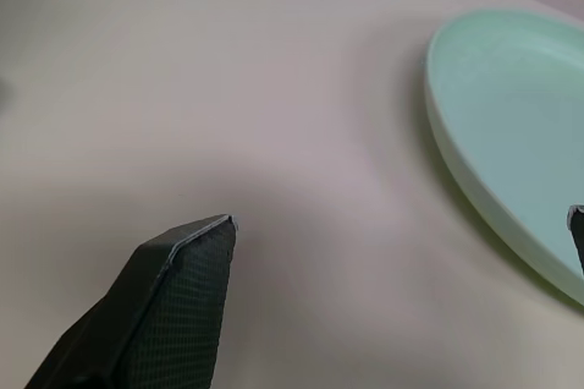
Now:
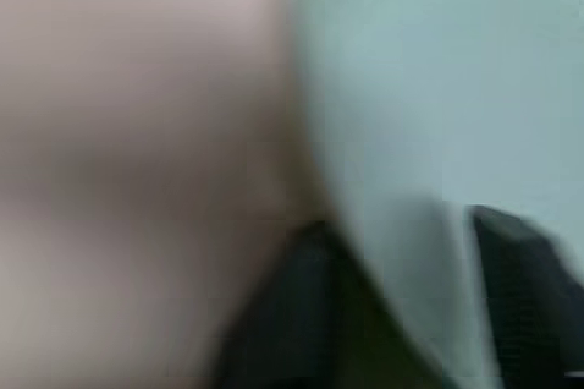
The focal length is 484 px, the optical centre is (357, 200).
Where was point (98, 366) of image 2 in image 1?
out of view
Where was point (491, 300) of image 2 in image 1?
on the gripper
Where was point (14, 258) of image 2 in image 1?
out of view
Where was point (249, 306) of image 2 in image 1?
on the gripper
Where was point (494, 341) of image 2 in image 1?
on the gripper
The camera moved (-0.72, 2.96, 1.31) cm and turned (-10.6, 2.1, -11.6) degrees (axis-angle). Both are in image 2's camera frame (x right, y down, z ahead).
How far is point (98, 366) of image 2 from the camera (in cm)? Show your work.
Same point in image 1: out of view, so can't triangulate
Depth by eye ≈ 8.0 cm
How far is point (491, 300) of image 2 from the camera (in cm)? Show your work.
Same point in image 1: it moves with the camera, so can't triangulate
Depth by eye ≈ 8.6 cm
